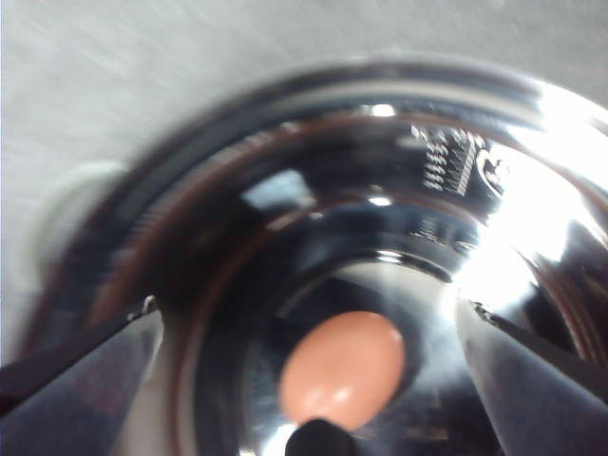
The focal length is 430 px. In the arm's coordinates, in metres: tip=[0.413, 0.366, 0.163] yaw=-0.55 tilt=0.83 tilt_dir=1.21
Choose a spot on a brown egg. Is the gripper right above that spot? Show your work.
Brown egg: at (342, 369)
Spot straight below the gripper: (332, 339)
Gap right in the image: about 0.004 m
Gap up in the image: about -0.012 m
Image right, in the arm's axes = (cos(yaw), sin(yaw)) = (cos(-0.55), sin(-0.55)) = (0.853, -0.523)
Image up, in the arm's axes = (-sin(yaw), cos(yaw)) = (0.523, 0.853)
Move = gap right * image right + gap up * image up = 0.004 * (0.853, -0.523) + (-0.012) * (0.523, 0.853) = (-0.003, -0.012) m
Target = tip + move = (0.413, 0.366) + (-0.003, -0.012) = (0.410, 0.354) m
Length of the move = sqrt((-0.003)^2 + (-0.012)^2) = 0.012 m
Lined up (within 0.02 m)? 0.012 < 0.02, so yes
